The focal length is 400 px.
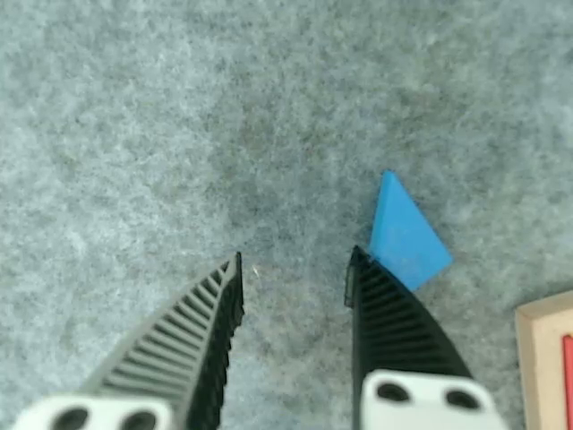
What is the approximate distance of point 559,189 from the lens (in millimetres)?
128

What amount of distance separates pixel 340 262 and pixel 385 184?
29 mm

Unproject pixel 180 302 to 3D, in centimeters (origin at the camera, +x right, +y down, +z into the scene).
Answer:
(-2.6, 2.1, 10.0)

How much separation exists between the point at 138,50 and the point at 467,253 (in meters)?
0.117

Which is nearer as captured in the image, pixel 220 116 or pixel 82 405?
pixel 82 405

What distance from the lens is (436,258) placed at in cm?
12.2

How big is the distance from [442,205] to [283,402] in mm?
87

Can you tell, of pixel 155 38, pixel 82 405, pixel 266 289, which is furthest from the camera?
pixel 266 289

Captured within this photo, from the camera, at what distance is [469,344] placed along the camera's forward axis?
0.465 feet

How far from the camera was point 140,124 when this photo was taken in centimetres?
11.5

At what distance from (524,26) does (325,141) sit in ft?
0.210

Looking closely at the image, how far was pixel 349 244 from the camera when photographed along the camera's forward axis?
129mm

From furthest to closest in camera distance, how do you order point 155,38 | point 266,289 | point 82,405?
point 266,289 > point 155,38 > point 82,405

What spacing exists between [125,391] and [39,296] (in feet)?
0.222

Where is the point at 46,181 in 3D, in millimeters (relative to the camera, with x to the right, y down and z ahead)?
(-69, -10, 117)

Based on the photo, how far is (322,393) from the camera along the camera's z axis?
0.143m

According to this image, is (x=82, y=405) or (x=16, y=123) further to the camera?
(x=16, y=123)

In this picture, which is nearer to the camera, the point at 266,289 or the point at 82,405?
the point at 82,405

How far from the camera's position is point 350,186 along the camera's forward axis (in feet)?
0.405

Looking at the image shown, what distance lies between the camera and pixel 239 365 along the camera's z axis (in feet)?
0.452

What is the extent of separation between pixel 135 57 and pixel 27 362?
0.339 ft

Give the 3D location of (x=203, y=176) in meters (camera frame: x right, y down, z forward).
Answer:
(-0.024, -0.011, 0.120)

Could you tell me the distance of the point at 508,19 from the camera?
113 millimetres
